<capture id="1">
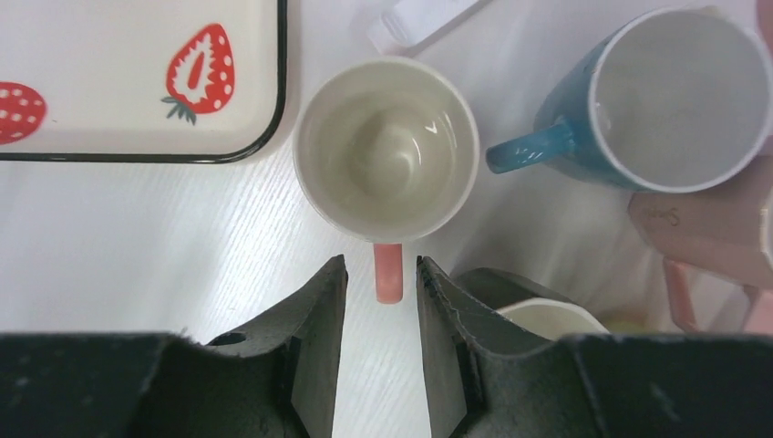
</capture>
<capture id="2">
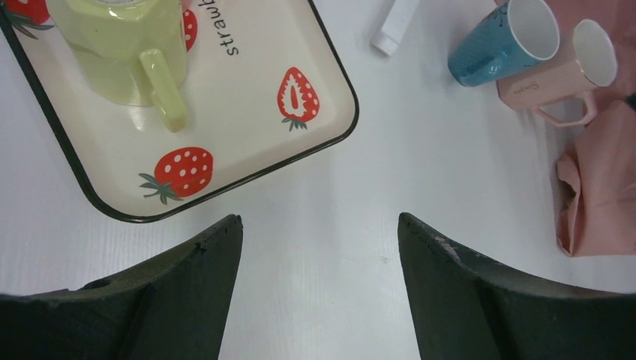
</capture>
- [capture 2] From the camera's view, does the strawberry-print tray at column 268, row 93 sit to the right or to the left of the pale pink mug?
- left
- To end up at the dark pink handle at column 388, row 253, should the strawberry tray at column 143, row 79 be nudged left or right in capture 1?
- right
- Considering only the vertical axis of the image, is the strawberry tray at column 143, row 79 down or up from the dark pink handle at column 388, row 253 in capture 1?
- up
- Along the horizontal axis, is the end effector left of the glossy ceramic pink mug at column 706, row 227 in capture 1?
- yes
